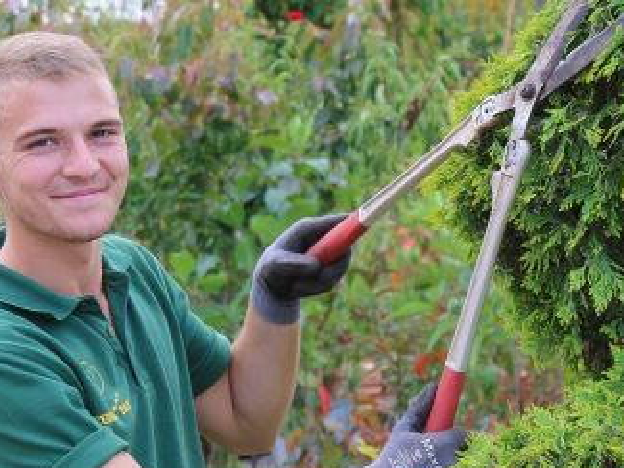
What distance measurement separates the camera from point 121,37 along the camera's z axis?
5945mm

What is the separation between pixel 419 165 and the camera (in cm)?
244

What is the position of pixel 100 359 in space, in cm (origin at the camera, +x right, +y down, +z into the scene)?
(-34, 20, 256)

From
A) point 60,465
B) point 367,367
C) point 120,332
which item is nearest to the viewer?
point 60,465

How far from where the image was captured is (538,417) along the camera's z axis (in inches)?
91.6

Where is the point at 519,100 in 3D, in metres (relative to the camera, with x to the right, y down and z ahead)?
(0.30, -0.20, 2.34)

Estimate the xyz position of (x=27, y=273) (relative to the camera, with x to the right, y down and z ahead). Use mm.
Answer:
(-465, 65, 2601)

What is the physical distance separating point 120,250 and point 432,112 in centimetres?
363

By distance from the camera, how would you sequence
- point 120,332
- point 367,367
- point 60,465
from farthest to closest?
point 367,367 > point 120,332 > point 60,465

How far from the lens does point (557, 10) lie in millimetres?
2400

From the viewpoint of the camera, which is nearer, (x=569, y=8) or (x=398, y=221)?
(x=569, y=8)

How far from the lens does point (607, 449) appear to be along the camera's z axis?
222 cm

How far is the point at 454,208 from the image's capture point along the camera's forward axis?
2544 millimetres

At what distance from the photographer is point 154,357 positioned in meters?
2.69

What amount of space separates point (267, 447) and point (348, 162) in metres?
2.99

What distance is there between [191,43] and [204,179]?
55cm

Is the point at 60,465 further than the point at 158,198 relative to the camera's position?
No

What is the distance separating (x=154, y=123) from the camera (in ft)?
18.6

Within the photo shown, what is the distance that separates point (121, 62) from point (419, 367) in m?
1.49

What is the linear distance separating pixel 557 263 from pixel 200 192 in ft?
10.9

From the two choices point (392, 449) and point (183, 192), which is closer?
point (392, 449)

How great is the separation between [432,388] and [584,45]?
569 mm

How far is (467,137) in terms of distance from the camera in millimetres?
2401
